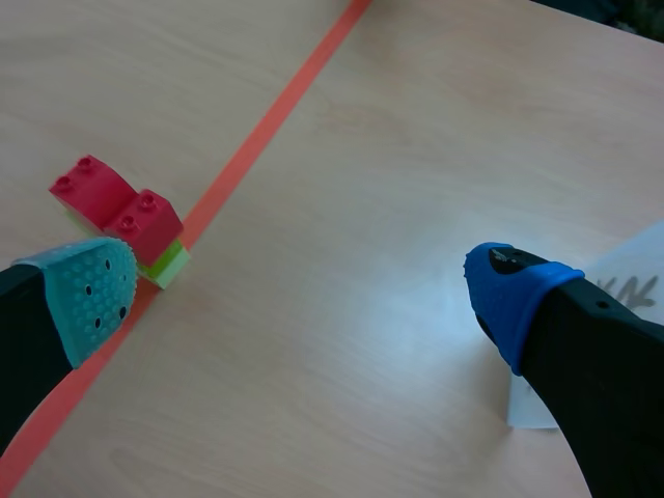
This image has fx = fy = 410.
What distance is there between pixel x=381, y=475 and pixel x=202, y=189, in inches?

Best guess: 10.5 inches.

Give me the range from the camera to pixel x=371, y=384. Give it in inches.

Close to 11.6 inches.

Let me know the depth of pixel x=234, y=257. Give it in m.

Around 0.331 meters.

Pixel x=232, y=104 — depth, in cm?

Around 40.2 centimeters.

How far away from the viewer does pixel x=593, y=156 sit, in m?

The depth is 0.410 meters.

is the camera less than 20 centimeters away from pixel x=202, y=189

No

